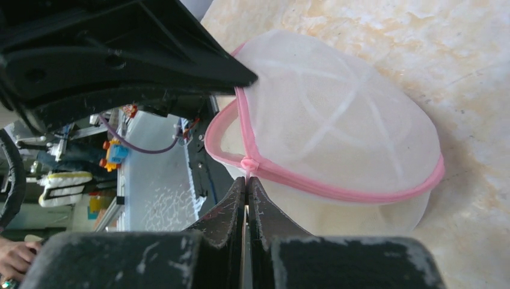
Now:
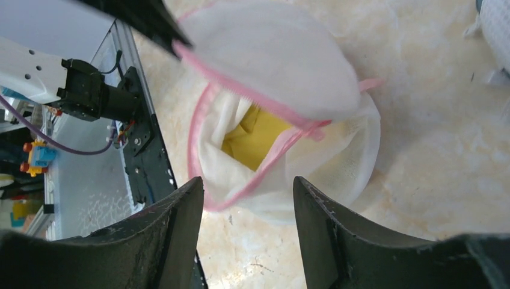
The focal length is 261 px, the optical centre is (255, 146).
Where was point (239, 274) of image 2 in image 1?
hidden
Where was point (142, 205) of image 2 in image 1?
[204, 199]
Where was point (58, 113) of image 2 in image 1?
[131, 115]
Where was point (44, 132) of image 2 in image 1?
[119, 133]
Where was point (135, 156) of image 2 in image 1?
[198, 151]
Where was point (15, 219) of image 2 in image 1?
[91, 212]
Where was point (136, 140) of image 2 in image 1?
[200, 136]
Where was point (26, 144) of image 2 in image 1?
[105, 142]
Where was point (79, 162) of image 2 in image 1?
[147, 158]
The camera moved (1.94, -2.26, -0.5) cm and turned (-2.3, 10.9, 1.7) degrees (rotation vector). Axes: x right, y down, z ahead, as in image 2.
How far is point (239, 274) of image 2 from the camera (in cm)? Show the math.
Match in image 1: hidden, so can't triangulate
Depth by eye ≈ 31.3 cm
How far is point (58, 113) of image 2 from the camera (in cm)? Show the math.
Match in image 1: (131, 115)
Lens distortion: small
Without the rotation = (131, 115) rotated by (2.3, -10.9, -1.7) degrees = (61, 105)
Shift in y = 105 − 113 = -8 px, too small to triangulate
Depth by eye ≈ 82.4 cm
